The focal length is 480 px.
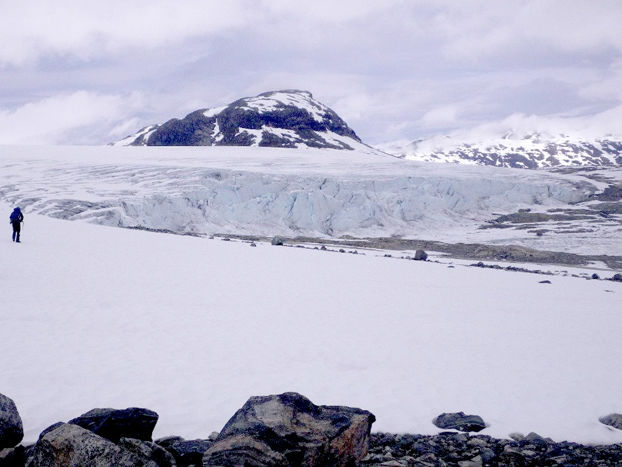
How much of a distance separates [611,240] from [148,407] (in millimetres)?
38182

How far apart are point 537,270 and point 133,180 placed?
30941 millimetres

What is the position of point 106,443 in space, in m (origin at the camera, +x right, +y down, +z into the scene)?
(-1.53, 1.57, 3.55)

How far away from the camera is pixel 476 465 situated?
468 cm

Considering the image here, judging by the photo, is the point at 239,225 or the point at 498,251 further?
the point at 239,225

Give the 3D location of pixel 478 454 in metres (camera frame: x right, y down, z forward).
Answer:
(1.72, 2.27, 5.01)

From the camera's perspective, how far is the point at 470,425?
5.80 m

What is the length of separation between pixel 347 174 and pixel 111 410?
43893 millimetres

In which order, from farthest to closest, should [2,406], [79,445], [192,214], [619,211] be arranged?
[619,211] → [192,214] → [2,406] → [79,445]

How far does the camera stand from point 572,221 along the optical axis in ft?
143

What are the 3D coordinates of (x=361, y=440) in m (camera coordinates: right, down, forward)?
(0.43, 1.77, 4.16)

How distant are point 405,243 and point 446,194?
12483 mm

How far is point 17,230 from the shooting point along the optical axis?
58.8 ft

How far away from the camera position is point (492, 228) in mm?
42260

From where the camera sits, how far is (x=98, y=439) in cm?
358

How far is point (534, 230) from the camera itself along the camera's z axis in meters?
39.5

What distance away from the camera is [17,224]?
17.8m

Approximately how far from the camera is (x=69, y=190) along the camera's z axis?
34.9m

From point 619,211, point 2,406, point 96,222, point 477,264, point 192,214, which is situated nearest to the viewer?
point 2,406

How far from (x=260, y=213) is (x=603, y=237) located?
26.2 metres

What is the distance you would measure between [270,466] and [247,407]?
70cm

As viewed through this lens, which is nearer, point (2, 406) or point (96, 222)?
point (2, 406)

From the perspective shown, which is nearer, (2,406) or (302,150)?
(2,406)
